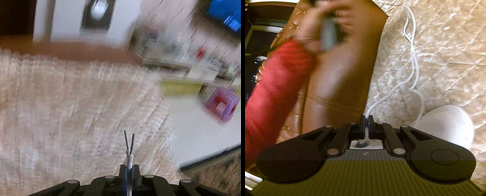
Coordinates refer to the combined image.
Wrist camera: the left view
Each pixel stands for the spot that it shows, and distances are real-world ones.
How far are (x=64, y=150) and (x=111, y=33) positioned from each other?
1.328 meters

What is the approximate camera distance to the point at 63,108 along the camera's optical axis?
0.322 metres

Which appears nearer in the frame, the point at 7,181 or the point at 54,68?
the point at 7,181

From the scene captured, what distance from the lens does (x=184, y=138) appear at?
3.969ft

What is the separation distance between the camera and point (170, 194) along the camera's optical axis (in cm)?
7.0

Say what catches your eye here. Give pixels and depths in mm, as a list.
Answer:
- cream quilted cover (54, 119): 315 mm
- purple stool (221, 104): 1537 mm
- wall screen (232, 13): 1610 mm
- white floor (209, 133): 1329 mm

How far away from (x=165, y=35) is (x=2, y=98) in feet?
4.995

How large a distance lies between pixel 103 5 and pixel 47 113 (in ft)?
4.160

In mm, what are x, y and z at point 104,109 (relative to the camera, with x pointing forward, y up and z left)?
(344, -23, 33)

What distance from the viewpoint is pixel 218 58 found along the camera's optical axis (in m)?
2.122

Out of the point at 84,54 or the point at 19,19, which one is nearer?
the point at 84,54

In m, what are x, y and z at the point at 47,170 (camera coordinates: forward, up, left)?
(0.259, -0.120, 0.129)

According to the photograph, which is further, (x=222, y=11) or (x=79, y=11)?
(x=222, y=11)

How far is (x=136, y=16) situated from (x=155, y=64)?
1.579 ft

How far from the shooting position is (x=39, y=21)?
4.033ft

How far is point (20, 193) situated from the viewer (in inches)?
8.16

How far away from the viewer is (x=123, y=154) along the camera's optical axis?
0.318 metres

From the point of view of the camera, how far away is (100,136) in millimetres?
335
